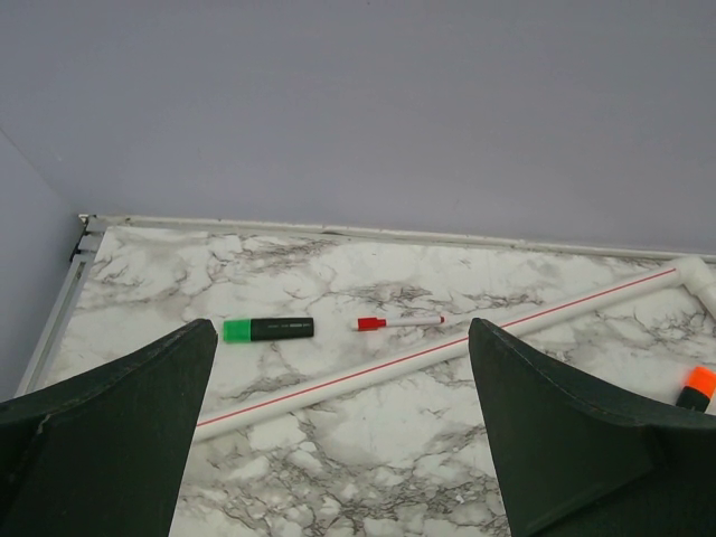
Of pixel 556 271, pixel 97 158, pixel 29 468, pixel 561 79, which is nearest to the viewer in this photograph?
pixel 29 468

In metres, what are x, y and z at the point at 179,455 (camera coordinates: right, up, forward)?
(-0.050, -0.050, 0.120)

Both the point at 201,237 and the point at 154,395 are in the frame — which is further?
the point at 201,237

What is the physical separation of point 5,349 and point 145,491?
0.541 meters

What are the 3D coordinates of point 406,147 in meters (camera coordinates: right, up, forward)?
(0.049, 0.137, 0.475)

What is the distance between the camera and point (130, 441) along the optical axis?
0.312 ft

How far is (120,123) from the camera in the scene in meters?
0.467

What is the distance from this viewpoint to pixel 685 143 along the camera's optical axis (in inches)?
17.60

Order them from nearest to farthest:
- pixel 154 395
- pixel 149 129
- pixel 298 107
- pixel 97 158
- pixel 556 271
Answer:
pixel 154 395
pixel 298 107
pixel 149 129
pixel 97 158
pixel 556 271

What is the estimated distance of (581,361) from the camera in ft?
1.698

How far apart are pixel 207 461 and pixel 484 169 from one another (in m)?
0.435

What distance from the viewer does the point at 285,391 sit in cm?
48.6

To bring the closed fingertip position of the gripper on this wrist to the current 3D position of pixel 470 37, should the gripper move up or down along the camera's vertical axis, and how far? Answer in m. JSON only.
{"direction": "up", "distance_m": 0.217}

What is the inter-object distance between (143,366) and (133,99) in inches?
16.98

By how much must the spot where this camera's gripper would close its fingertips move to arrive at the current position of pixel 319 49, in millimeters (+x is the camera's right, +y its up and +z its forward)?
(-30, 216, 234)

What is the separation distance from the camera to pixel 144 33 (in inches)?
14.83

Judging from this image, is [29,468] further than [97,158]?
No

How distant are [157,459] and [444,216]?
0.507 metres

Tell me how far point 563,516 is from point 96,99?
52.3 cm

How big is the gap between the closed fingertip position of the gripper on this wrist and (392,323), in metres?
0.385

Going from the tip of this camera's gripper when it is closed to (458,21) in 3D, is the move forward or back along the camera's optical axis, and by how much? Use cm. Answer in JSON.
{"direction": "forward", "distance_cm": 20.4}

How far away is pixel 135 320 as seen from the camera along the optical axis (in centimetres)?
52.4

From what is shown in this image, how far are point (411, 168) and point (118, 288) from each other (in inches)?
15.31

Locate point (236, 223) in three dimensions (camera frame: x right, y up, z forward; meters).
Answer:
(-0.170, 0.069, 0.596)

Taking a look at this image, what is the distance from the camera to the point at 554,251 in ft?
1.947

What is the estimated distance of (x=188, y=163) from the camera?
51.5 cm

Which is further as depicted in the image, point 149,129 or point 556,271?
point 556,271
